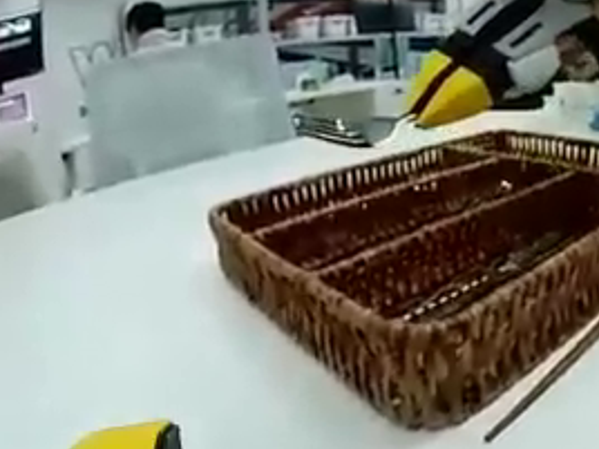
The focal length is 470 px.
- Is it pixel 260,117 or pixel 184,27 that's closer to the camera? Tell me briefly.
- Pixel 260,117.
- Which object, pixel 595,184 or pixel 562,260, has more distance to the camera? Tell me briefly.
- It would be pixel 595,184.
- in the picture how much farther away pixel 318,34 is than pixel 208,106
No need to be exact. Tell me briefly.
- by 3.91 m
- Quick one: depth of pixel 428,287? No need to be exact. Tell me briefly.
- 0.28 m, roughly.
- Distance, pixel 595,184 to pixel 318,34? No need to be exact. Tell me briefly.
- The distance is about 5.05 m.
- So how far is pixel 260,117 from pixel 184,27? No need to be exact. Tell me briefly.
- Close to 4.44 m.
